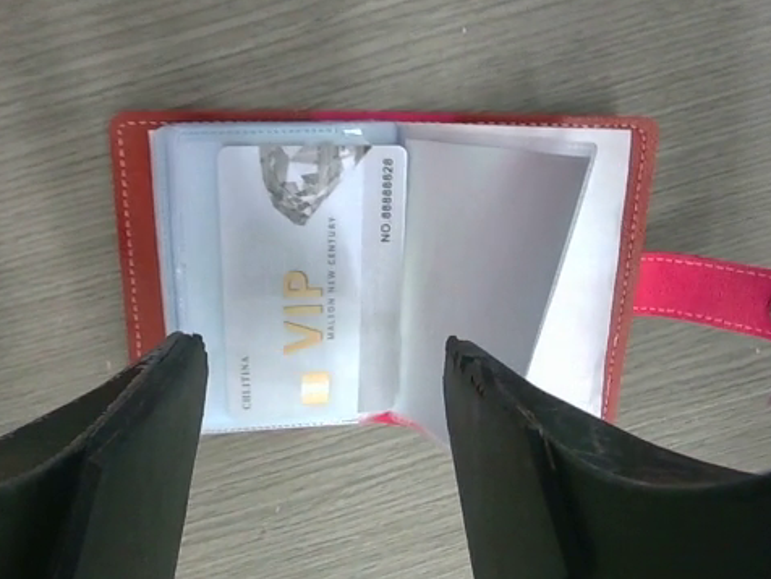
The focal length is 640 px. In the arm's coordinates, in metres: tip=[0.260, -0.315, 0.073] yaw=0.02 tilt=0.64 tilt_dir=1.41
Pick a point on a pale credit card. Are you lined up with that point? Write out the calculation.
Pale credit card: at (311, 214)
Going straight down, the gripper lands at: (304, 299)
Offset right in the picture ~ 0.003 m
Offset up in the picture ~ 0.026 m
Picture right, in the arm's axes = (cos(yaw), sin(yaw)) = (cos(0.02), sin(0.02)) = (1.000, 0.020)
Picture up, in the arm's axes = (-sin(yaw), cos(yaw)) = (-0.020, 1.000)
Move = offset right * picture right + offset up * picture up = 0.003 * (1.000, 0.020) + 0.026 * (-0.020, 1.000) = (0.002, 0.026) m
Goal = tip + move = (0.260, -0.315) + (0.002, 0.026) = (0.262, -0.289) m
Distance to move = sqrt(0.002**2 + 0.026**2) = 0.026 m
Lined up (within 0.02 m)? 0.026 >= 0.02, so no
